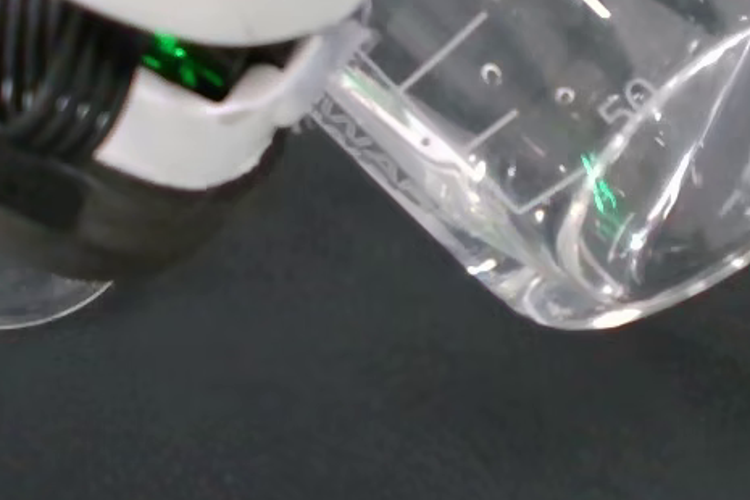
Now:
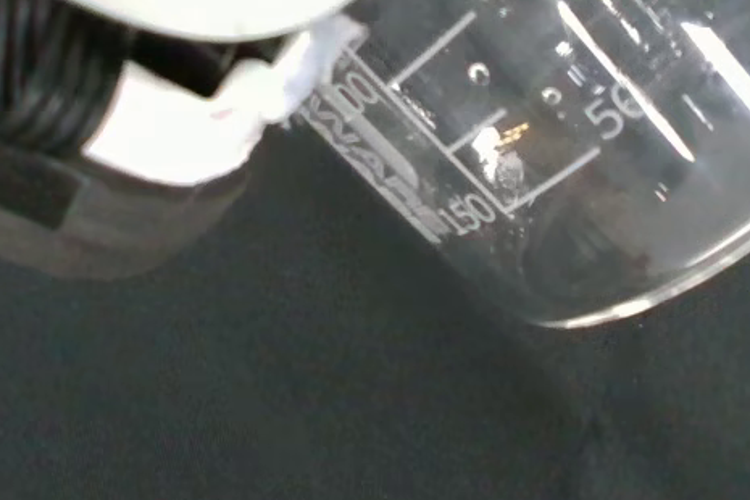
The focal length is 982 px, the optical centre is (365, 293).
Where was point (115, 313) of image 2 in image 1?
[274, 425]
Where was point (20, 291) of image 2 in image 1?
[177, 422]
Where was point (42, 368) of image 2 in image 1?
[212, 494]
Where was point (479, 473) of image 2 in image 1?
out of view
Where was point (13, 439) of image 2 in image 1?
out of view
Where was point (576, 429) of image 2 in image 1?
out of view
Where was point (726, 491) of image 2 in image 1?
out of view
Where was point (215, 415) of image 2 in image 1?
out of view
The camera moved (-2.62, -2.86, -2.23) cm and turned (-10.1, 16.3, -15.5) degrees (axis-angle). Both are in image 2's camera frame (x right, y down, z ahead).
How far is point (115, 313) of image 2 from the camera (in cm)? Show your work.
In image 1: (274, 425)
Lens distortion: small
With the camera's turn undone = (274, 425) rotated by (10.1, -16.3, 15.5) degrees = (-30, 185)
Shift in x = -30 - 115 = -145 px
Pixels from centre = -30 - 365 = -395 px
Depth = (focal length × move right - pixels from centre × move ahead) / shift = (982 × (-2.62) - (-395) × (-2.23)) / (-145) = (-2572.84 - 880.85) / (-145) = -3453.69 / (-145) = 23.8 cm
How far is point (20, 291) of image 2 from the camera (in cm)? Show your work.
In image 1: (177, 422)
Lens distortion: small
With the camera's turn undone = (177, 422) rotated by (10.1, -16.3, 15.5) degrees = (-142, 152)
Shift in x = -142 - 20 = -162 px
Pixels from centre = -142 - 365 = -507 px
Depth = (focal length × move right - pixels from centre × move ahead) / shift = (982 × (-2.62) - (-507) × (-2.23)) / (-162) = (-2572.84 - 1130.61) / (-162) = -3703.45 / (-162) = 22.9 cm
